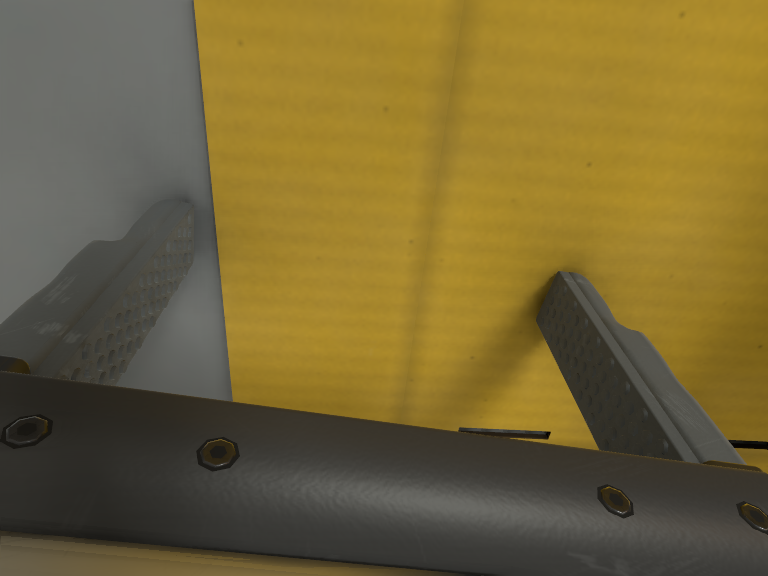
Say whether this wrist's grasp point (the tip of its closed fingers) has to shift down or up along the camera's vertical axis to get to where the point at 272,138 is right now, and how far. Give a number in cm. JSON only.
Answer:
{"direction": "up", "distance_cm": 3.3}

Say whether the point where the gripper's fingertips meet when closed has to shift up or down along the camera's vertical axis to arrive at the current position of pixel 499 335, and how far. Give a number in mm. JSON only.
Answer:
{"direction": "down", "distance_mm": 23}

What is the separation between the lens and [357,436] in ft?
0.21

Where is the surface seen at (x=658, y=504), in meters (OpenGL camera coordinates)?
(0.036, -0.029, -0.065)

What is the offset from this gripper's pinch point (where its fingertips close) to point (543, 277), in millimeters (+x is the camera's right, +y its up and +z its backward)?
(53, -3, -4)

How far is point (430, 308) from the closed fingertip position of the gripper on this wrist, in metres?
0.02

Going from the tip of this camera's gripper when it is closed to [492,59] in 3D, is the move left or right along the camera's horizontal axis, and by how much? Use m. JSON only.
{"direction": "right", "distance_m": 0.029}

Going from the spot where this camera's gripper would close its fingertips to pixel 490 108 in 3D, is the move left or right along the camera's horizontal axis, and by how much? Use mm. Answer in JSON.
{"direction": "right", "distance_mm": 30}

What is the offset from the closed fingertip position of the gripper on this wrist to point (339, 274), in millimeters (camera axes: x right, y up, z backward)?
(-12, -3, -1)

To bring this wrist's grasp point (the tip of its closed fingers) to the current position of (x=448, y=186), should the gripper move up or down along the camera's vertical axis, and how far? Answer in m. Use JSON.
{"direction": "up", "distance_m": 0.022}

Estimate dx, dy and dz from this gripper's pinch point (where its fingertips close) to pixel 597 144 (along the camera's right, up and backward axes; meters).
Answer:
(0.060, 0.032, 0.018)

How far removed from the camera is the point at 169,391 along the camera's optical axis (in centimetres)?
18.2

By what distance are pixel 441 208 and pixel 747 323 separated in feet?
0.38

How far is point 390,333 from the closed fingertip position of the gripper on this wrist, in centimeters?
2.7

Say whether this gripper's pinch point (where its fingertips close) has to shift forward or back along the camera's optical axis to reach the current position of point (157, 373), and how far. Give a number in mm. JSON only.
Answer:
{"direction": "forward", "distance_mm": 25}

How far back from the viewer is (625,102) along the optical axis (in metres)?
0.13

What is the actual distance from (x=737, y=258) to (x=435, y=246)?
9.6 centimetres

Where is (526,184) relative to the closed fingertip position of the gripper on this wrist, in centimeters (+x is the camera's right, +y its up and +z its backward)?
(4.2, 2.3, 1.3)

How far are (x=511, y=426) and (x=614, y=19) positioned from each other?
140 mm

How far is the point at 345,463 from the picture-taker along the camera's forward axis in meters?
0.06
